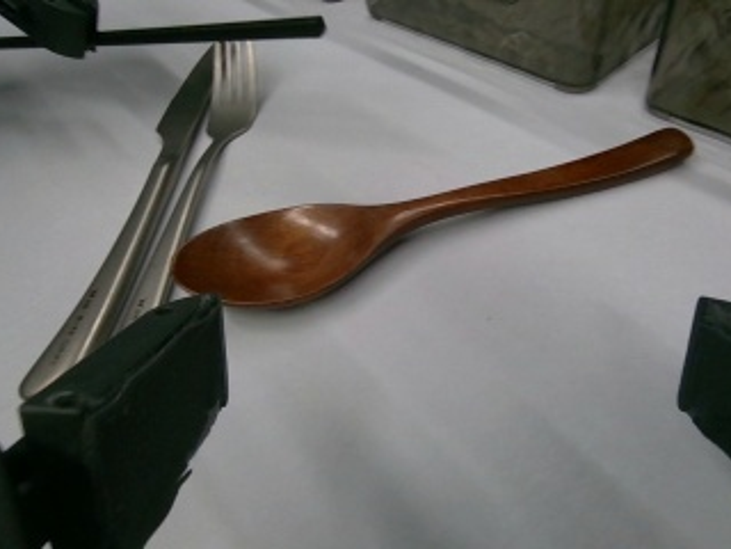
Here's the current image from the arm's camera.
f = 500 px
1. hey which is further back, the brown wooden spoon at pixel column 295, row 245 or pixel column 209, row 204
Pixel column 209, row 204
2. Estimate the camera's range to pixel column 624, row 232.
About 6.0 inches
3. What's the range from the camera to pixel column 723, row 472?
About 4.2 inches
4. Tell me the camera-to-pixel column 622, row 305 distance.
About 5.4 inches
